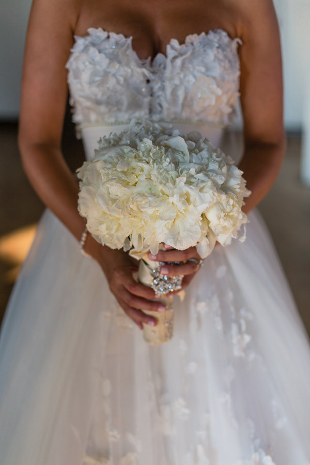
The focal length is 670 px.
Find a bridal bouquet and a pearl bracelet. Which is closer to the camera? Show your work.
Bridal bouquet: pixel (160, 201), depth ≈ 81.2 cm
Pearl bracelet: pixel (83, 243), depth ≈ 108.3 cm
Compare the depths: 81.2 < 108.3
Answer: bridal bouquet
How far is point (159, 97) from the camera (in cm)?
115.6
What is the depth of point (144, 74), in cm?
114.5
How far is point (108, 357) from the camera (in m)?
1.041
